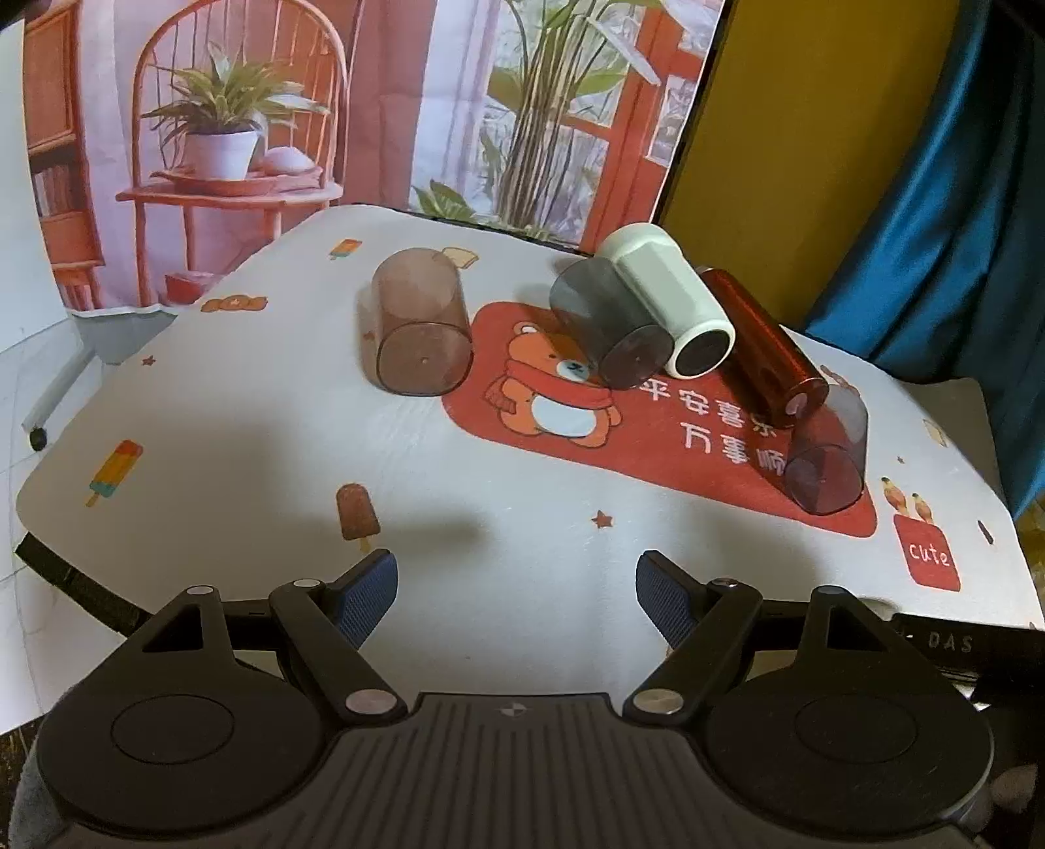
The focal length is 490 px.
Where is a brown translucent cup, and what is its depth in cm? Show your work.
Pixel: (422, 328)
Opposite edges: (377, 323), (468, 320)
Size in pixels = √((468 - 377)² + (323 - 320)²) = 91 px
Actual size ≈ 5.7 cm
Distance = focal length × actual size / size in pixels = 490 × 5.7 / 91 = 30.7 cm
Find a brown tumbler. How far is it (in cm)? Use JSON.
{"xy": [789, 384], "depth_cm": 35.3}
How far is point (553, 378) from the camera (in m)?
0.361
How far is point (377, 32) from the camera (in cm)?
46.9
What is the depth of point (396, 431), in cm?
29.5
